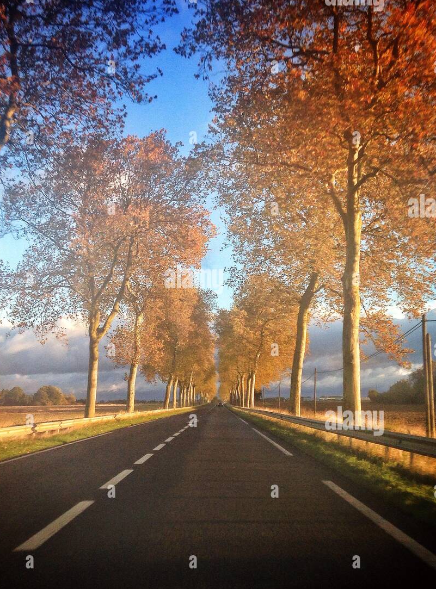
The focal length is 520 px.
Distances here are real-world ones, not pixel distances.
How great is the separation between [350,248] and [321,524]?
1241cm

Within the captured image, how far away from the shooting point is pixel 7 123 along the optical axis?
47.1 feet

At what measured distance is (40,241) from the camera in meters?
23.3

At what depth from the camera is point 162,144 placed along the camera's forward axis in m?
25.9

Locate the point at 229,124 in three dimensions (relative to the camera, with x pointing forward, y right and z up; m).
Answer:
(16.27, 0.34, 5.24)

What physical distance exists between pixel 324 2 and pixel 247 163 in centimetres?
585

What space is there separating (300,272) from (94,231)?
10.4 meters

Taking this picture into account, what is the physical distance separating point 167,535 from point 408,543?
2238 millimetres

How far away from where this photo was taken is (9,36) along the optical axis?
13285 millimetres

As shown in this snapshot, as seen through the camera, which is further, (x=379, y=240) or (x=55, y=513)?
(x=379, y=240)

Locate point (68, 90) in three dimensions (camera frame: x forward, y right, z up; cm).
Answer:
(1414, -408, 555)

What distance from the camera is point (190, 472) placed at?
927 centimetres

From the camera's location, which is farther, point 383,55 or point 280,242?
point 280,242

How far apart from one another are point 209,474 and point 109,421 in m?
19.2

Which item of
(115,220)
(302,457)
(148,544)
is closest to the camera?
(148,544)

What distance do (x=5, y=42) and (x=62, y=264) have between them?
11866mm

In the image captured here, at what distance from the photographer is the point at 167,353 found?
2049 inches

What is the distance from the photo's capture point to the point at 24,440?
15.2 metres

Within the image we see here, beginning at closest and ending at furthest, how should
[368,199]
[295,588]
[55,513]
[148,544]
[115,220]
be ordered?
1. [295,588]
2. [148,544]
3. [55,513]
4. [368,199]
5. [115,220]

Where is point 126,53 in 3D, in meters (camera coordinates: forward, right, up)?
(13.96, -2.46, 6.45)

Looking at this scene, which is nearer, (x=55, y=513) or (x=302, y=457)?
(x=55, y=513)

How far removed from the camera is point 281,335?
40937 millimetres

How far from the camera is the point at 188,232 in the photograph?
26.2m
